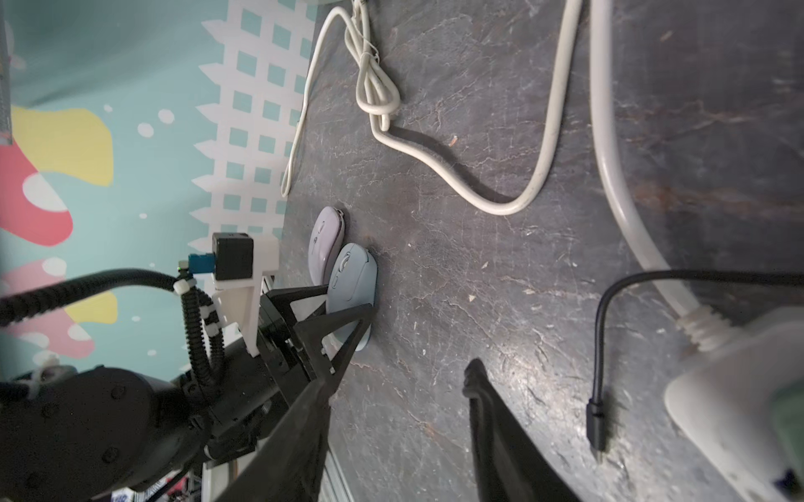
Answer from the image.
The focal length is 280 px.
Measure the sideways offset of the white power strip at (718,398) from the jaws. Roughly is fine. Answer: 10 centimetres right
